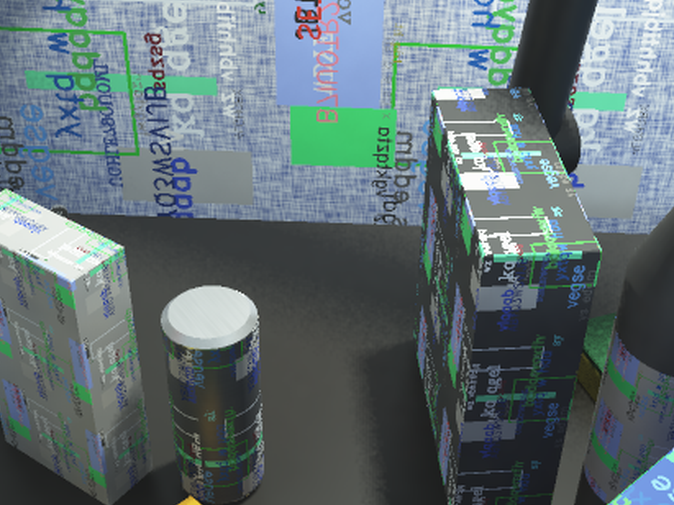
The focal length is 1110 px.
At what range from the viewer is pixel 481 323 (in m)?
0.57

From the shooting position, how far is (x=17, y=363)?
2.135ft

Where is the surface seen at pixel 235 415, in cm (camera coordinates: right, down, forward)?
(-5.8, 9.3, 63.2)

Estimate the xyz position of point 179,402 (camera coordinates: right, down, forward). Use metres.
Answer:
(-0.089, 0.085, 0.630)

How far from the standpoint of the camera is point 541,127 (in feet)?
2.11

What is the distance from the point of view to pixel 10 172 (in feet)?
3.41

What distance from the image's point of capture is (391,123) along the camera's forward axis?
98.9 cm

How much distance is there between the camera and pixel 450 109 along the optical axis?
65.8 cm

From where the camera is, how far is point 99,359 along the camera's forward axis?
0.61m

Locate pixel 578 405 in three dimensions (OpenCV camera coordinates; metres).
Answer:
(0.164, 0.104, 0.748)

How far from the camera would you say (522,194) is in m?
0.59

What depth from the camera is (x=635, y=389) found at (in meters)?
0.57
